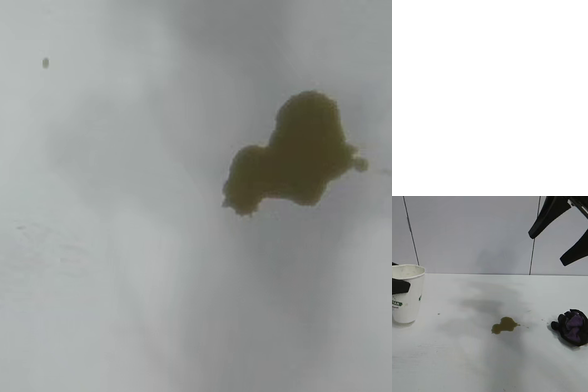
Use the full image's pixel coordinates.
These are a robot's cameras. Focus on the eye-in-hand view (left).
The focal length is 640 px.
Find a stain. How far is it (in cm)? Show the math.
Position in the image: (291, 153)
Edges: (224, 205), (341, 124)
Span in pixels = sqrt((341 - 224)^2 + (205 - 124)^2) = 142 px
Actual span: about 6.8 cm
Depth = focal length * actual span / span in pixels = 640 * 6.8 / 142 = 30.6 cm
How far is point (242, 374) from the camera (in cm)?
34.4
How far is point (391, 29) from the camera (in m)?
0.27
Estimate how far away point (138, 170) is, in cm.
36.6
